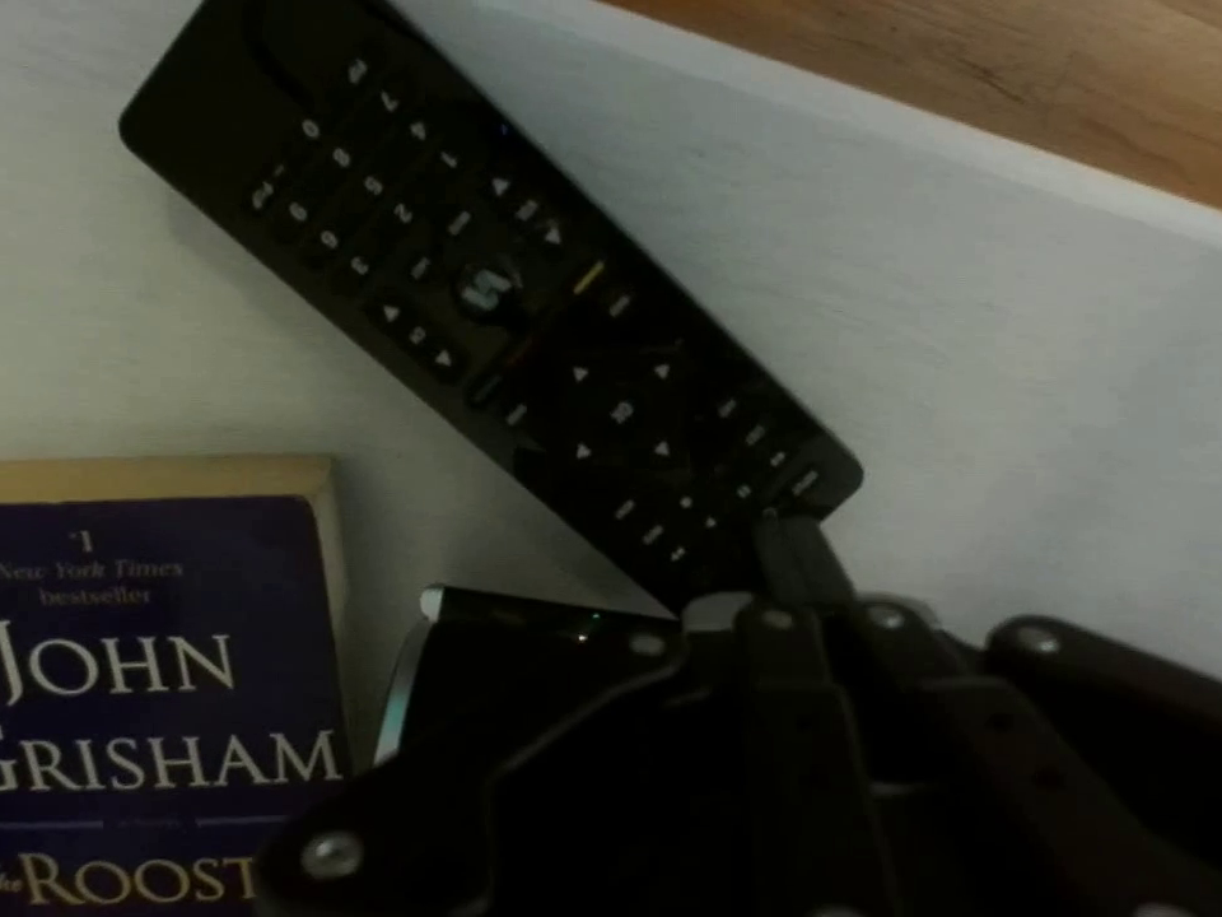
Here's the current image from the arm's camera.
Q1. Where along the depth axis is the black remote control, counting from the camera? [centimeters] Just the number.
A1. 17.9

